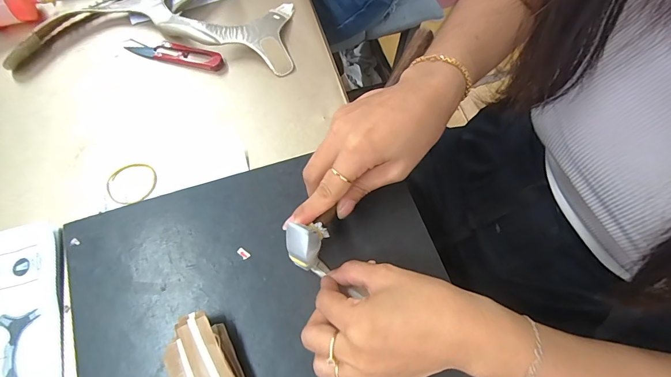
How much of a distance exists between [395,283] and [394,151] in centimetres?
9.2

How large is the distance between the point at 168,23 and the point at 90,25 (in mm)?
107

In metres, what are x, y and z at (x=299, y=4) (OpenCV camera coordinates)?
(-0.046, -0.233, 0.448)

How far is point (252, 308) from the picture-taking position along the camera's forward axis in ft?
0.961

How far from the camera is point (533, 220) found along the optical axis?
0.364 meters

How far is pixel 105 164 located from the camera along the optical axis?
1.172 ft

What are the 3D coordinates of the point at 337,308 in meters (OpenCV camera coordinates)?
(0.001, 0.080, 0.236)

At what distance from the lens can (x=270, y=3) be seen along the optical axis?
446 millimetres

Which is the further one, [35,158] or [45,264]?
[35,158]

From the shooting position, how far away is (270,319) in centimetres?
29.1

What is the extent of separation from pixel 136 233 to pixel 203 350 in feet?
0.414

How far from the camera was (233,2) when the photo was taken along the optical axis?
0.451m

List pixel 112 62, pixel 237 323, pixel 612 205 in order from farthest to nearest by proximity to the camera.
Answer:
pixel 112 62, pixel 237 323, pixel 612 205

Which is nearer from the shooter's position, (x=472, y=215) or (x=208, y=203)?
(x=208, y=203)

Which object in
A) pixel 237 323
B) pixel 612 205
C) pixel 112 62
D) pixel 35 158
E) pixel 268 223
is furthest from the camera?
pixel 112 62

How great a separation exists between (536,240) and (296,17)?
375mm

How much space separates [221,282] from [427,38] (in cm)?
29.4

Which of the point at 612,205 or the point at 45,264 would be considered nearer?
the point at 612,205

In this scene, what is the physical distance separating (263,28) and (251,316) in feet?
1.051

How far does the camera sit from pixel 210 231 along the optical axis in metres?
0.315

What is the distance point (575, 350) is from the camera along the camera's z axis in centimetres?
22.9

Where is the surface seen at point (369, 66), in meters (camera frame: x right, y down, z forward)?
(0.104, -0.375, 1.090)

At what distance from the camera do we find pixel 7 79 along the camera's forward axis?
392 mm
